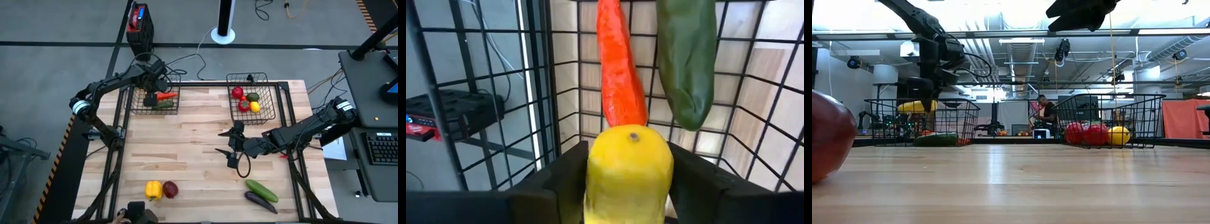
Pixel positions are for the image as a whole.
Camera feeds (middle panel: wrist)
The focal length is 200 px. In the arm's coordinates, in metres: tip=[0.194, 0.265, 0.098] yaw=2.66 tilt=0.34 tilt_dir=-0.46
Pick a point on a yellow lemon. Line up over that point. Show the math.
Yellow lemon: pixel (629, 171)
Spot straight below the gripper: (625, 149)
Error right in the picture ≈ 0.011 m
Error up in the picture ≈ 0.010 m, after correcting for the viewing angle (in raw pixels, the point is below the landing spot)
Picture right, in the arm's axes = (cos(yaw), sin(yaw)) = (cos(2.66), sin(2.66)) = (-0.886, 0.463)
Picture up, in the arm's axes = (-sin(yaw), cos(yaw)) = (-0.463, -0.886)
Move = error right × picture right + error up × picture up = 0.011 × (-0.886, 0.463) + 0.010 × (-0.463, -0.886) = (-0.014, -0.004) m
Target = tip + move = (0.194, 0.265) + (-0.014, -0.004) = (0.180, 0.261) m
Distance to move = √((-0.014)² + (-0.004)²) = 0.015 m
Lined up before the move (within 0.02 m)? 0.015 < 0.02, so yes
